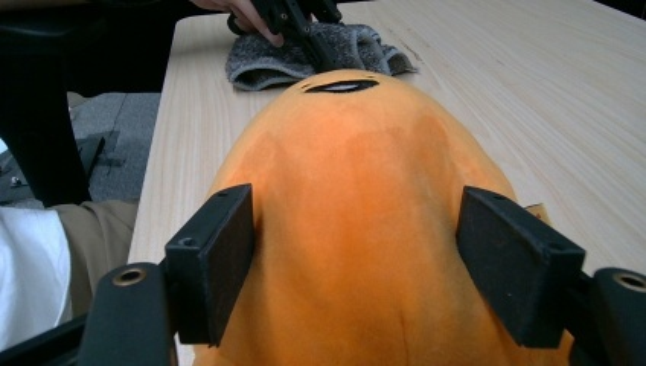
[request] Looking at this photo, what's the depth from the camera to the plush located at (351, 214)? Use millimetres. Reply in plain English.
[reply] The plush located at (351, 214) is at a depth of 88mm.
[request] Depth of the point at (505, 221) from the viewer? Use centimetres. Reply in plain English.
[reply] The estimated depth of the point at (505, 221) from the camera is 7.5cm.
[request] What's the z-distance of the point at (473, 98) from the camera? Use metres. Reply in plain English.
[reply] The z-distance from the camera to the point at (473, 98) is 0.301m.
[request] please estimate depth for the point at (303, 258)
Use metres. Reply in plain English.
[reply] The estimated depth of the point at (303, 258) from the camera is 0.088m.
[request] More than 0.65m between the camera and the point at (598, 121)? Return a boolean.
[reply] False
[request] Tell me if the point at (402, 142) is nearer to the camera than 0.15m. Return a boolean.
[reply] True
